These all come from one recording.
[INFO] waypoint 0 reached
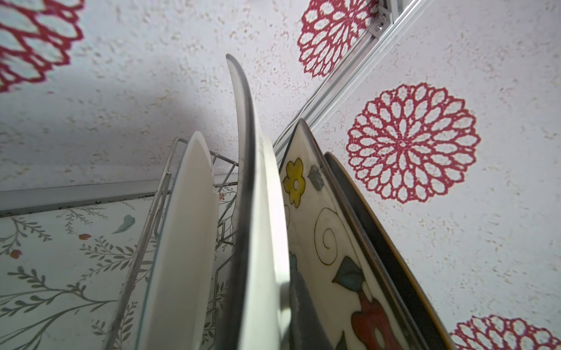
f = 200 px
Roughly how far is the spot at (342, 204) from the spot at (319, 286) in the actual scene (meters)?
~0.073 m
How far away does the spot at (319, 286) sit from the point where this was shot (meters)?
~0.156 m
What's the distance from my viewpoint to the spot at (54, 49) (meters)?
~0.158 m
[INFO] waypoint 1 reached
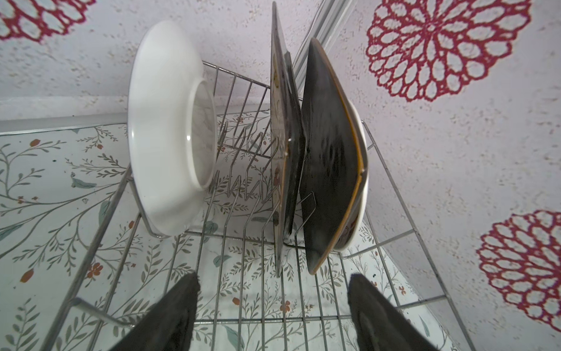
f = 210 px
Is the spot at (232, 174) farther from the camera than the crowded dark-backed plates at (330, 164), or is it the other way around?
the spot at (232, 174)
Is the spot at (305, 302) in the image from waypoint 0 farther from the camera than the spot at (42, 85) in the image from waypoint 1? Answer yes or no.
no
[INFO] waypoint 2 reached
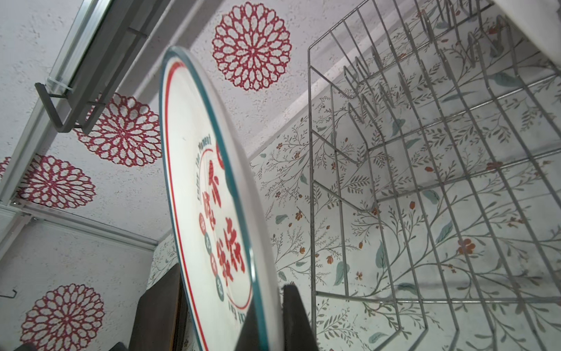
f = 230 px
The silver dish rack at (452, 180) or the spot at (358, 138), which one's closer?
the silver dish rack at (452, 180)
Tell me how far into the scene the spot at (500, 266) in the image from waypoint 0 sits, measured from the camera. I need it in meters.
~0.316 m
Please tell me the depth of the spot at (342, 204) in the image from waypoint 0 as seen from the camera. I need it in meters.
~0.123 m
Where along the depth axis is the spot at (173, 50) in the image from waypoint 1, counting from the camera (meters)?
~0.158 m
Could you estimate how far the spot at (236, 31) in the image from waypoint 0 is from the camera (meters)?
~0.234 m
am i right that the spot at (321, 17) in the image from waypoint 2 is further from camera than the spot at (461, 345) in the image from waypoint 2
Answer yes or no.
yes
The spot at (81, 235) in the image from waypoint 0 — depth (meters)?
~0.207 m
